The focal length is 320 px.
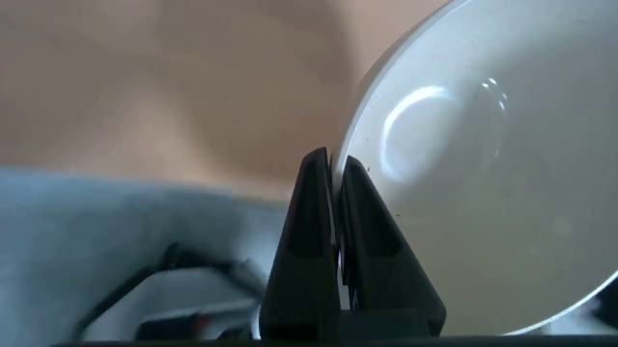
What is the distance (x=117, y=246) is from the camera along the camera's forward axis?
81.0 cm

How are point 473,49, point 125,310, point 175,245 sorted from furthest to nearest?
point 175,245 → point 125,310 → point 473,49

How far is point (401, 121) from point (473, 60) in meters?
0.05

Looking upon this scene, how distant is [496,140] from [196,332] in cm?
74.2

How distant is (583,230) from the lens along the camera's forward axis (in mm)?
176

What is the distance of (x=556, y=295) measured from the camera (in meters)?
0.17

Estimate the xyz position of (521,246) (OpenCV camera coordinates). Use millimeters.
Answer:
(128, 42, 188)

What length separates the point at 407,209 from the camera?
19.5 centimetres

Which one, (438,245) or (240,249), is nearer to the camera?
(438,245)

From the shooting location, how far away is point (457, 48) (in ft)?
0.51

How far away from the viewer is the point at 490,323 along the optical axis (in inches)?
6.55

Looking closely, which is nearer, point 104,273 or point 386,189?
point 386,189

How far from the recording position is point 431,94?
7.00 inches

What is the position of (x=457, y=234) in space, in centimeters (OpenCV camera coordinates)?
(9.3, 3.7, 19.7)

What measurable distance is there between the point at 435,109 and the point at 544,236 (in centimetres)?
9.9

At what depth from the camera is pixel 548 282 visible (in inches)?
6.93

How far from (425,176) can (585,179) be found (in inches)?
3.34

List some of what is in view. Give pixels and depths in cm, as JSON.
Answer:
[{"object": "large cream bowl", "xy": [483, 183], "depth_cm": 19.9}]
